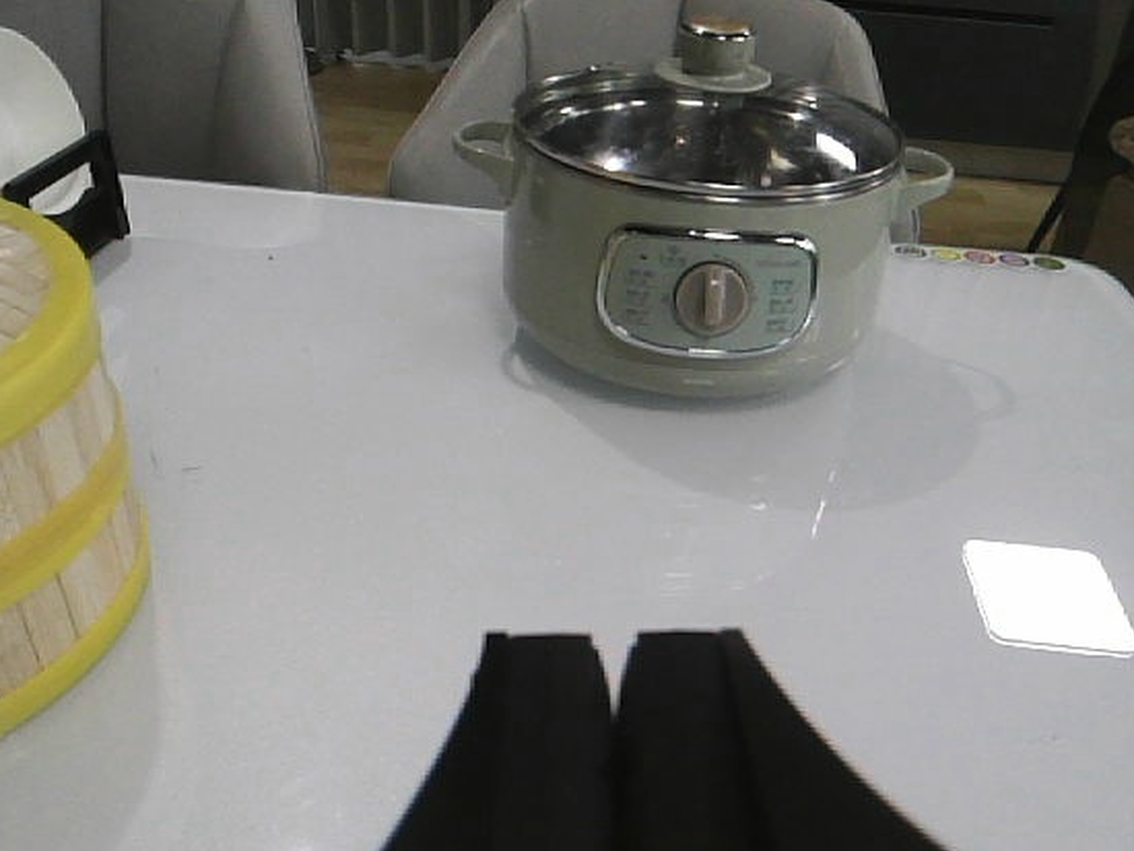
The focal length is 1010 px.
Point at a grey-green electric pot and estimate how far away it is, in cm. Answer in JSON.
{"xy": [704, 200], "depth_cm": 52.5}
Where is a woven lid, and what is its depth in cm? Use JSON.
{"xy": [25, 343], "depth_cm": 35.8}
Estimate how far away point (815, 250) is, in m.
0.55
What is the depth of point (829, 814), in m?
0.08
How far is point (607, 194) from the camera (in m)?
0.54
